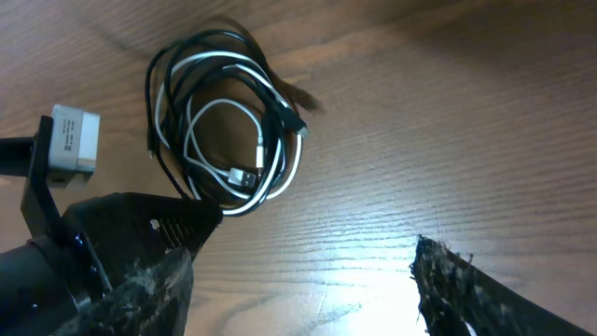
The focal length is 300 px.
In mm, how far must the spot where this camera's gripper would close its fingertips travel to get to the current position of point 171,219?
129

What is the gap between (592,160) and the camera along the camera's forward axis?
7.26 inches

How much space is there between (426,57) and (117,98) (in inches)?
11.94

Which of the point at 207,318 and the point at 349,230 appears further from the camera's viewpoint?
the point at 207,318

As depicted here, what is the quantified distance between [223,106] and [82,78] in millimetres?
189

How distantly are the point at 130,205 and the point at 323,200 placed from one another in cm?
14.2

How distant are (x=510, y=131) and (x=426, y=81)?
0.063 metres

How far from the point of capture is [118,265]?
0.151 metres

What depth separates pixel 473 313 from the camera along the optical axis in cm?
6.2

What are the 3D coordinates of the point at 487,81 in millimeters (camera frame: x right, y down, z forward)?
(127, -56, 199)

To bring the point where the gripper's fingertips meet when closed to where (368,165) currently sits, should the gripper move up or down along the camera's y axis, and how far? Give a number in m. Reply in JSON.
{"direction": "up", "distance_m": 0.036}

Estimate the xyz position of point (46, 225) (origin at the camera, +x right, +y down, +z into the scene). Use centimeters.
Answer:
(-13.4, 3.2, 16.1)

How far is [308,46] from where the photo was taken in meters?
0.239

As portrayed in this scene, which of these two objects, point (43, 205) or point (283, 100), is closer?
point (43, 205)

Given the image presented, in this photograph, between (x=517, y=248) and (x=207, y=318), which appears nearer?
(x=517, y=248)

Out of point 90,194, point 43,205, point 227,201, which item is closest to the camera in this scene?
point 43,205

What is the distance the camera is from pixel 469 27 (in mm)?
198

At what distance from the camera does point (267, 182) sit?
0.830 ft

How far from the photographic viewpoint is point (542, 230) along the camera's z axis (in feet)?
0.652

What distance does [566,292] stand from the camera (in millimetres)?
199

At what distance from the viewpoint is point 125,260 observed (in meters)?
0.154

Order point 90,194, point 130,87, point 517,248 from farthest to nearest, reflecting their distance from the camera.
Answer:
point 90,194 → point 130,87 → point 517,248

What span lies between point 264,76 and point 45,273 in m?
0.187

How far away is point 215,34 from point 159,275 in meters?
0.241

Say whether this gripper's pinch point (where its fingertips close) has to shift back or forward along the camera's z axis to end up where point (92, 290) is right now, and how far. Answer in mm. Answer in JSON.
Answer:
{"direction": "forward", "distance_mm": 59}

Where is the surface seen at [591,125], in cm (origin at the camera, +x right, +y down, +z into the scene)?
(18.0, -2.5, 18.3)

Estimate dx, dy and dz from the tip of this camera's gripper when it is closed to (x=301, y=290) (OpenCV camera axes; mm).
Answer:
(6, 77, 177)
